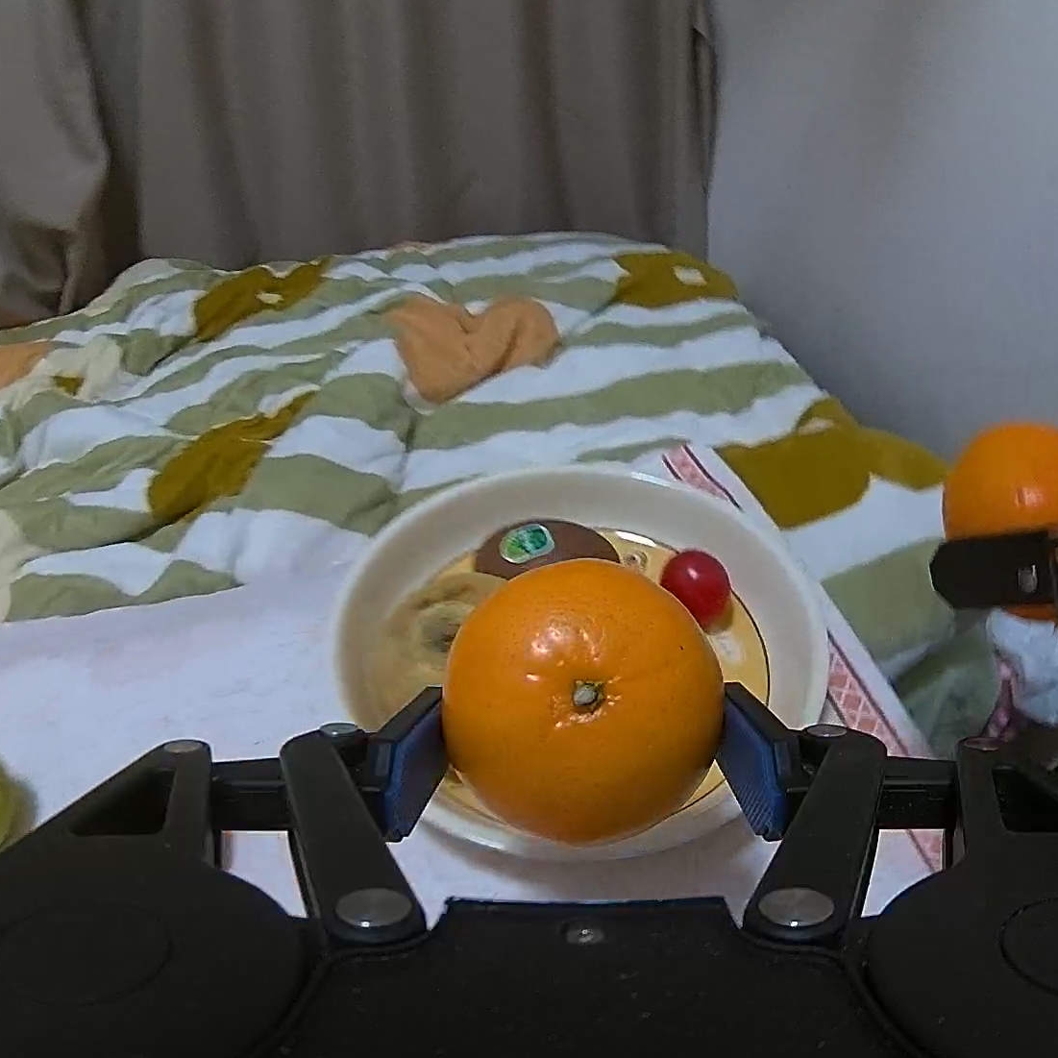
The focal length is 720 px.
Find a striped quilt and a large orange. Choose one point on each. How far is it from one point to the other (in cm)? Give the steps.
Striped quilt: pixel (203, 430), depth: about 75.1 cm
Large orange: pixel (582, 699), depth: about 12.1 cm
Offset across the image: about 47.2 cm
Depth offset = 75.1 - 12.1 = 63.0 cm
Total distance = sqrt(offset across the image^2 + depth offset^2) = sqrt(47.2^2 + 63.0^2) = 78.7 cm
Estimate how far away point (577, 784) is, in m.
0.120
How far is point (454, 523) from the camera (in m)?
0.334
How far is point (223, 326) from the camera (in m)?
0.948
